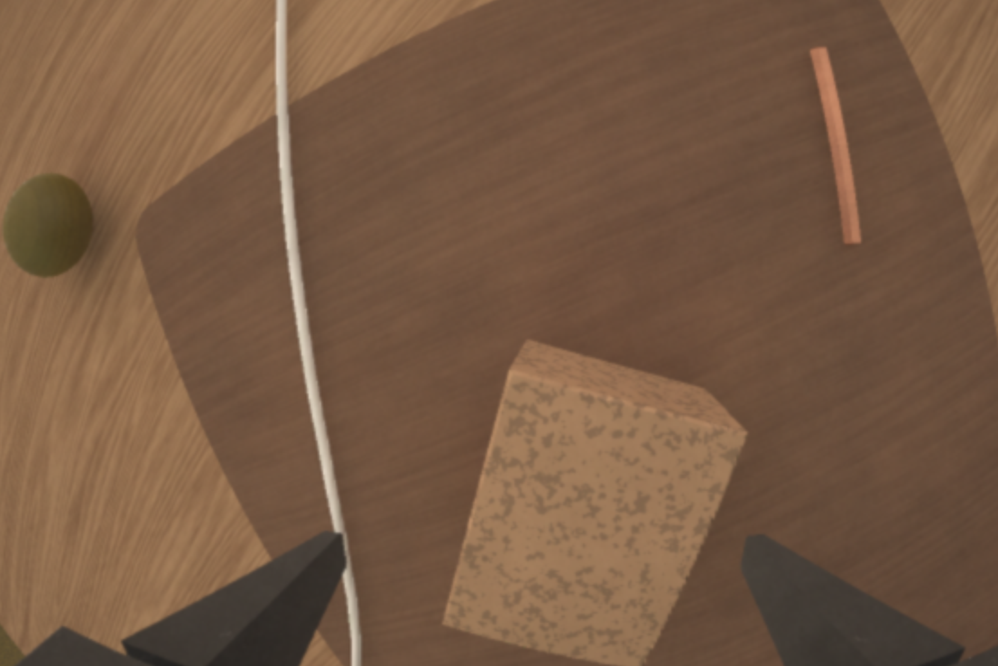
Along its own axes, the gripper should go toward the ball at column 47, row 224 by 7 inches to the left and 3 inches up.
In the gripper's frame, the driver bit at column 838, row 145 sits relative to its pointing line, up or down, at 4 inches up.
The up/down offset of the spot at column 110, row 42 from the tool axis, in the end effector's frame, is 6 inches up.
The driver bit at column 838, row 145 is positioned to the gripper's right.
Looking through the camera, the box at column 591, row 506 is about 5 inches away.
